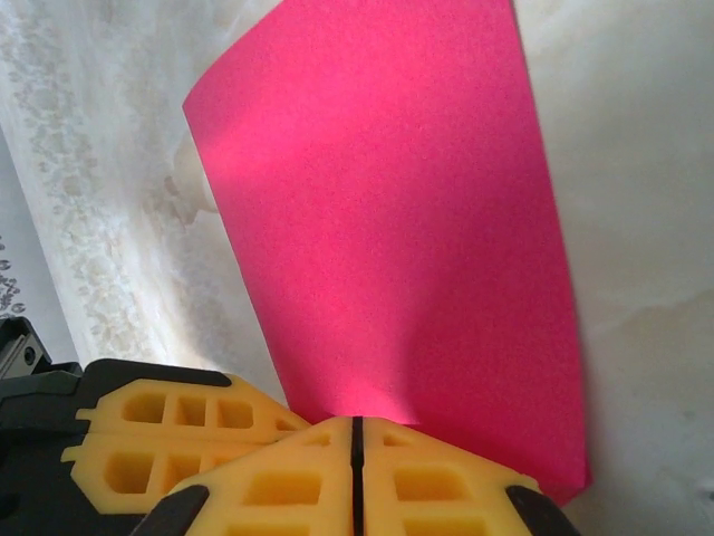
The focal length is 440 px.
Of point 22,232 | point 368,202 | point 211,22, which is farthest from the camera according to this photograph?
point 22,232

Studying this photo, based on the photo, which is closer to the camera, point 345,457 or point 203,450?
point 345,457

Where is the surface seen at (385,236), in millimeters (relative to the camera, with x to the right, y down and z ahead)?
(6, -7, 90)

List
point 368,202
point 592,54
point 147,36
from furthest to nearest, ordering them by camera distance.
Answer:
point 147,36 → point 368,202 → point 592,54

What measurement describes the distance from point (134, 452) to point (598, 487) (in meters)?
0.10

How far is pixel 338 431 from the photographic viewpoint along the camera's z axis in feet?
0.27

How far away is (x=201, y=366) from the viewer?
0.663ft

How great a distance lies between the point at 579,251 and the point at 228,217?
10.7 centimetres

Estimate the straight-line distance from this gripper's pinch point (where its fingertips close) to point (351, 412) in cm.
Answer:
2.4

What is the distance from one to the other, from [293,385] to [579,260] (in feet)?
0.32

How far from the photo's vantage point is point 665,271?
0.179ft

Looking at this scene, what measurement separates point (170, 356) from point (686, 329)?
23.5 cm

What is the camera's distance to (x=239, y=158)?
0.12 meters

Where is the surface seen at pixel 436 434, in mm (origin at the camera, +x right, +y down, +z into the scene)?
(17, 35, 94)

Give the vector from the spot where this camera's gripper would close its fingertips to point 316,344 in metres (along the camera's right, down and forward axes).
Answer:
(-0.012, -0.016, 0.028)

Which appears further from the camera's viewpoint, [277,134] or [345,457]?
[277,134]

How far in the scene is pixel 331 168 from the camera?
0.315ft

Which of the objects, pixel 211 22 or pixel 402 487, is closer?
pixel 402 487

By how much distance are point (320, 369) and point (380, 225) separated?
5.2cm

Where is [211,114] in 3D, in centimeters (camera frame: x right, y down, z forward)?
(-4.3, -4.7, 12.9)

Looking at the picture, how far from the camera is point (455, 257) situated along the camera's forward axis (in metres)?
0.08

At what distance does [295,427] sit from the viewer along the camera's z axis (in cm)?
12.6

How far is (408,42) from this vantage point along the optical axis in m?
0.07

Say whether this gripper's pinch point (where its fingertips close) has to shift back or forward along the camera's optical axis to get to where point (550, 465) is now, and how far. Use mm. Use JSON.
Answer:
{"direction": "back", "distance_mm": 19}

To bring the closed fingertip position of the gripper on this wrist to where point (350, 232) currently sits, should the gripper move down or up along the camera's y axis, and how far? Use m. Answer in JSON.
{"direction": "up", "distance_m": 0.044}

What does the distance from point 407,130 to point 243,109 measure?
0.06m

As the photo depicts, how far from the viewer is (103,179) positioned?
0.787 ft
